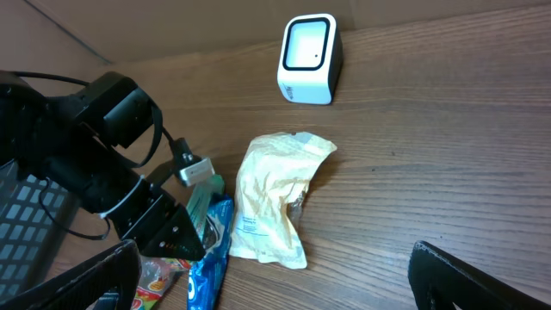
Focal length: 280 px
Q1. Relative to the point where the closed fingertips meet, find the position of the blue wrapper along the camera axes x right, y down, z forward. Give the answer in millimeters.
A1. [-93, 136, 305]

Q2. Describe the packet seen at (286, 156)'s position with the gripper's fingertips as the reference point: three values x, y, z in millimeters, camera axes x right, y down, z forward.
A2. [19, -31, 304]

